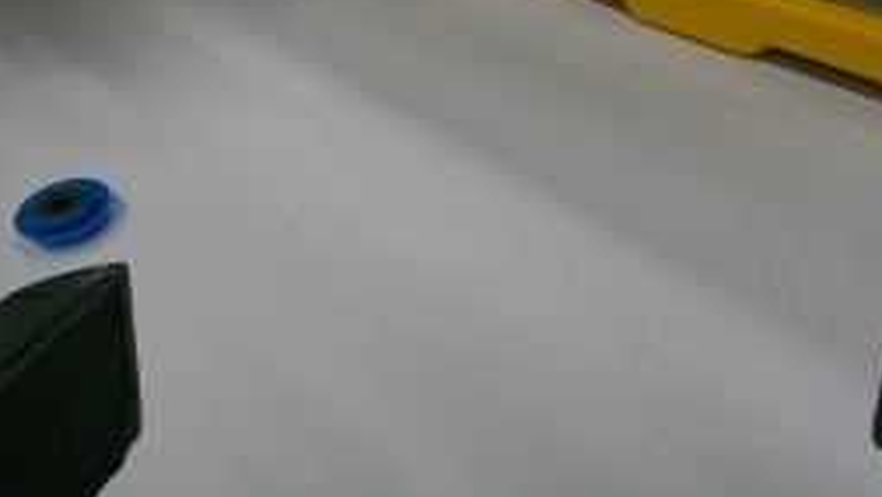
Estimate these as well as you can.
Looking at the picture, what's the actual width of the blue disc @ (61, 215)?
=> 0.027 meters.
